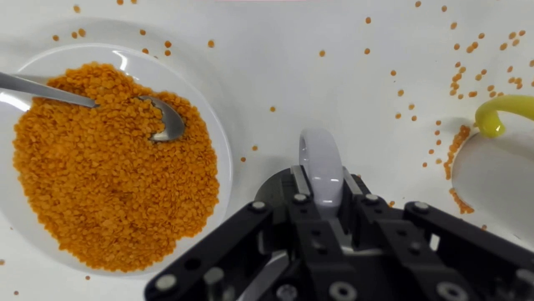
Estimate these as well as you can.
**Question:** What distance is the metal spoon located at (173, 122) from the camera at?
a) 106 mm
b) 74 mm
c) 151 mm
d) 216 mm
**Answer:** d

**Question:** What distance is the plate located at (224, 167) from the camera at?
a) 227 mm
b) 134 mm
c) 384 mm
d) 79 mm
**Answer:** a

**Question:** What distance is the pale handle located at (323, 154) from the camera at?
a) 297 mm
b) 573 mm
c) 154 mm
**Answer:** c

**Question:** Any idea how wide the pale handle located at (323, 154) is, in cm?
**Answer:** 2.0 cm.

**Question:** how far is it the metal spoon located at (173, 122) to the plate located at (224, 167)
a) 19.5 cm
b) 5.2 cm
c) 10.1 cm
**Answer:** b

